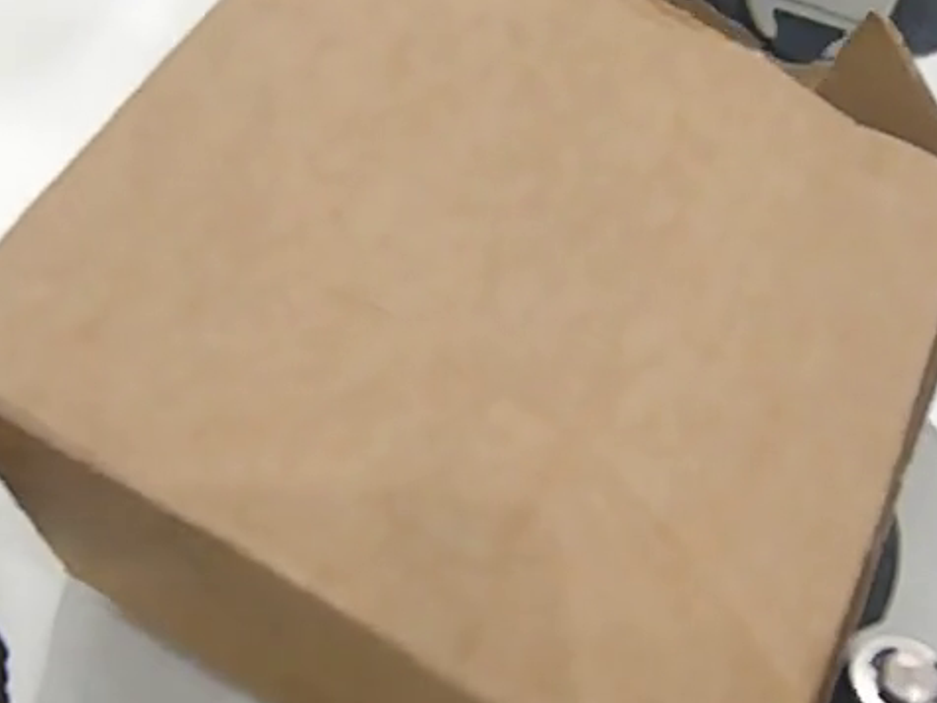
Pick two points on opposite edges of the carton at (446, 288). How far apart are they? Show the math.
Actual size ≈ 9.4 cm
Edge pixels: (127, 102), (877, 540)
Size in pixels = √((877 - 127)² + (540 - 102)²) = 869 px
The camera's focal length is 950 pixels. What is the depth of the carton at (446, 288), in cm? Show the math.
Distance from the camera = focal length × actual size / size in pixels = 950 × 9.4 / 869 = 10.3 cm
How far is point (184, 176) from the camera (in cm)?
10.3
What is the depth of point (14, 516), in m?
0.151
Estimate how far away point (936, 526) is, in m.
0.099
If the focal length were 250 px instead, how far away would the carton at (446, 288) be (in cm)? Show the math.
Distance from the camera = focal length × actual size / size in pixels = 250 × 9.4 / 869 = 2.7 cm
